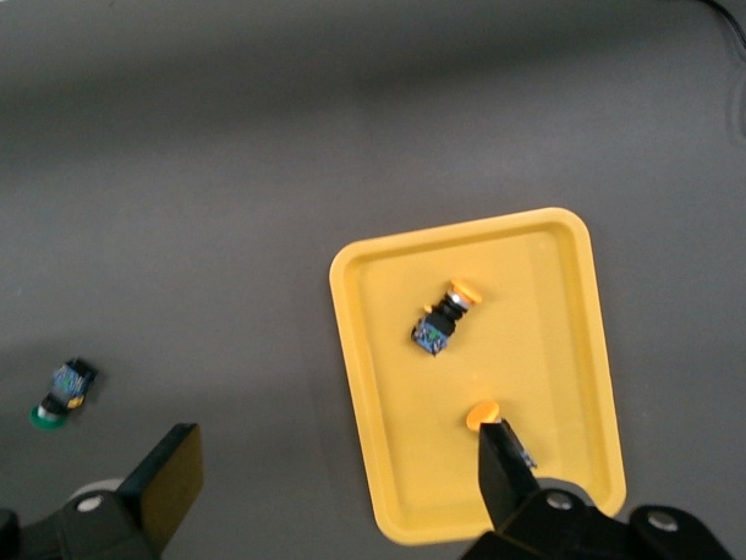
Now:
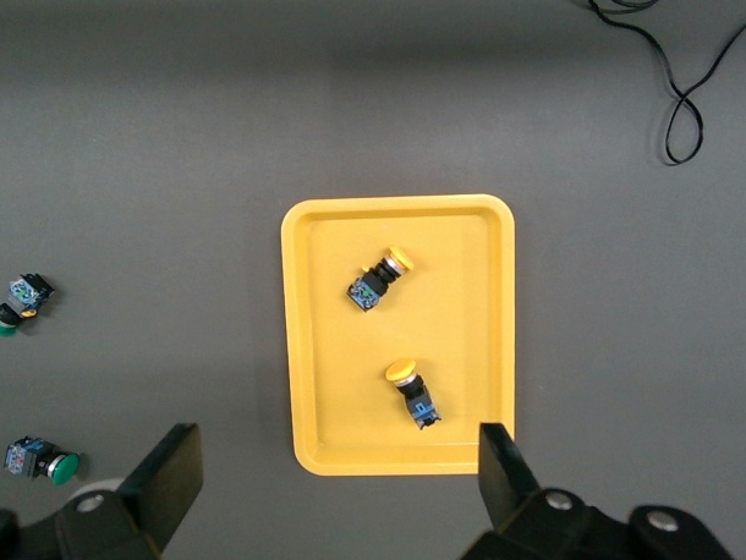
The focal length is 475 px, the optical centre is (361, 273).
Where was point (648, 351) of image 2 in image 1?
out of view
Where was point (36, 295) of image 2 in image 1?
[80, 380]
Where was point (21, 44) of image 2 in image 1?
[38, 125]
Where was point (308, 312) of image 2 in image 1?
[370, 363]
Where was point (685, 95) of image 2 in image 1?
out of view
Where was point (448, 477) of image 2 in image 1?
hidden
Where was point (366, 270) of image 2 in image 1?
[428, 310]
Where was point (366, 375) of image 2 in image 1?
[444, 426]
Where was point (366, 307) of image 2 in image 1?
[434, 351]
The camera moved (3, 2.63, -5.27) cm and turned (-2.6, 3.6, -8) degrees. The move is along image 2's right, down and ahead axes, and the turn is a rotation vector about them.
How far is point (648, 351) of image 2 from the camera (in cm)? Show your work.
Same point in image 1: out of view, so can't triangulate
Depth ≈ 57.1 cm
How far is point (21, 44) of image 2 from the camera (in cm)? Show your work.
Same point in image 1: (38, 125)
Lens distortion: small
Corrected for the turn = (38, 125) rotated by (2.6, -3.6, 8) degrees = (13, 45)
Parallax in x = 13 − 21 = -8 px, too small to triangulate
Depth ≈ 57.0 cm
